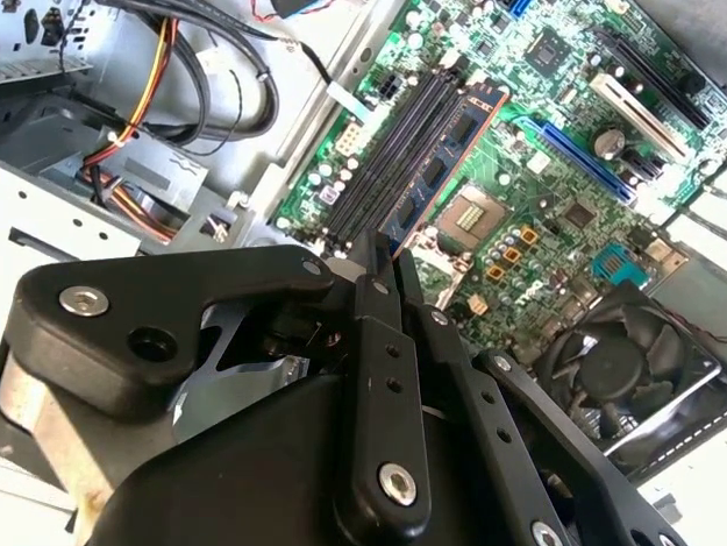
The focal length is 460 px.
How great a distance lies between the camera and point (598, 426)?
27.0 cm

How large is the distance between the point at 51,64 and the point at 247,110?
0.359 feet

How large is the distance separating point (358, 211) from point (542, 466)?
0.805 ft

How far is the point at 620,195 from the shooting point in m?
0.324

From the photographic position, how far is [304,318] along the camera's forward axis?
10.9 centimetres

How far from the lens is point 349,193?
1.041 feet

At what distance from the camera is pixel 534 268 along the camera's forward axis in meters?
0.349

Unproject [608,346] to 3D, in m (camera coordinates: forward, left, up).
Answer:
(0.291, -0.157, -0.047)

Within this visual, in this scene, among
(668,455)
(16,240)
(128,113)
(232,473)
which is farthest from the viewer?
(128,113)

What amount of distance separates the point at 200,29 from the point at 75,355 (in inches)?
10.62

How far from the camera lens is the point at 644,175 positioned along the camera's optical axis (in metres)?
0.315

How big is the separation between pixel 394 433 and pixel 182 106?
0.966 feet

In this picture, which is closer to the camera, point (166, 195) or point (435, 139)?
point (166, 195)

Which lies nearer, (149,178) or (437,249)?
(149,178)

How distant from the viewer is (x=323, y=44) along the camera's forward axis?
0.290 metres

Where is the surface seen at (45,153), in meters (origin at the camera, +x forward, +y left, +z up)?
(0.248, 0.172, 0.065)

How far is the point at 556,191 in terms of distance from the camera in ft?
1.072

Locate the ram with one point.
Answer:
(442, 153)
